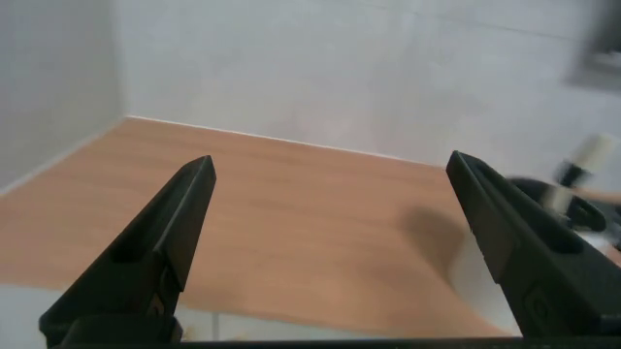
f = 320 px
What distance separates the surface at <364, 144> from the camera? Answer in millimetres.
970
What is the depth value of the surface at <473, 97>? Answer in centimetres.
87.3
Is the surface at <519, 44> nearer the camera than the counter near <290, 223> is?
no
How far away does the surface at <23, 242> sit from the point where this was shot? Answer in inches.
18.8
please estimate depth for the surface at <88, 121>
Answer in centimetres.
76.9
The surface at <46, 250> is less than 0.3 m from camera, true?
no
